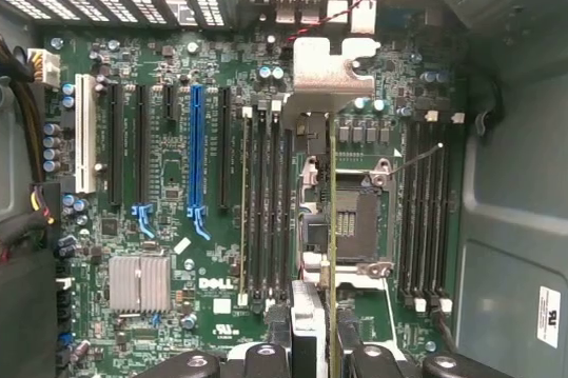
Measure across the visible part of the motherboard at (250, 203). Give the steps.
Actual size ≈ 30.2 cm
Edges: (63, 208), (459, 198)
Size in the image = √((459 - 63)² + (208 - 198)²) = 396 px
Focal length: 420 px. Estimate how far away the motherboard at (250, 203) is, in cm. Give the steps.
Distance = focal length · actual size / size in the image = 420 · 30.2 / 396 = 32.0 cm
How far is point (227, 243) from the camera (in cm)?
32.0
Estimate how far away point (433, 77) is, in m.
0.314
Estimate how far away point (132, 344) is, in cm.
32.2
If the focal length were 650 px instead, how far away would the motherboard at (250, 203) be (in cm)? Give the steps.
Distance = focal length · actual size / size in the image = 650 · 30.2 / 396 = 49.6 cm
